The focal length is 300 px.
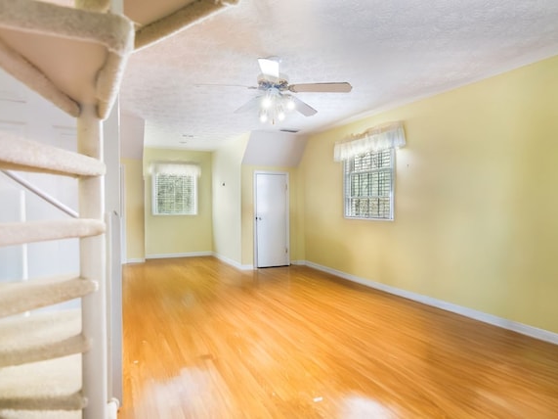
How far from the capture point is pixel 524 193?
2808 mm

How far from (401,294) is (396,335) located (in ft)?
4.20

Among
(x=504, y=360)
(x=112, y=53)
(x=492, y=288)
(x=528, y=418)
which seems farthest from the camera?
(x=492, y=288)

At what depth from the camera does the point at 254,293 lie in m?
4.16

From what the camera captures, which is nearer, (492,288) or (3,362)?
(3,362)

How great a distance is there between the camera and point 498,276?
2985mm

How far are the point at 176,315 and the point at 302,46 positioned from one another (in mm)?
2880

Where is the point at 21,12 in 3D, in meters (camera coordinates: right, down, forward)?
(-0.48, -0.37, 0.56)

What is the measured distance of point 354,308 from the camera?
3500 mm

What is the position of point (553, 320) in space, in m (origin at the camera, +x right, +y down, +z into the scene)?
(2.32, 0.94, 2.62)

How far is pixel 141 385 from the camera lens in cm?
201

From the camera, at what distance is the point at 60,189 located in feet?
6.16

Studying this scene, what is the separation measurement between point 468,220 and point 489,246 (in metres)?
0.31

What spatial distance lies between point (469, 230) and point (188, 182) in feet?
18.4

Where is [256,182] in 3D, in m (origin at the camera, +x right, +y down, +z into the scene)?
(-0.44, -0.51, 5.82)

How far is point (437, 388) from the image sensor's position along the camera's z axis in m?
1.99

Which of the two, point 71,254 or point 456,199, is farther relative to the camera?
point 456,199

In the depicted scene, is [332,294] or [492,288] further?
[332,294]

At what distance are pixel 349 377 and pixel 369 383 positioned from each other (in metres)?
0.14

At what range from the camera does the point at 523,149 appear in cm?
281

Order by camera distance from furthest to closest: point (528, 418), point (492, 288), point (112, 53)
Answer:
point (492, 288), point (528, 418), point (112, 53)

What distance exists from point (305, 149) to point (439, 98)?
273 cm

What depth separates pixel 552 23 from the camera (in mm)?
2134
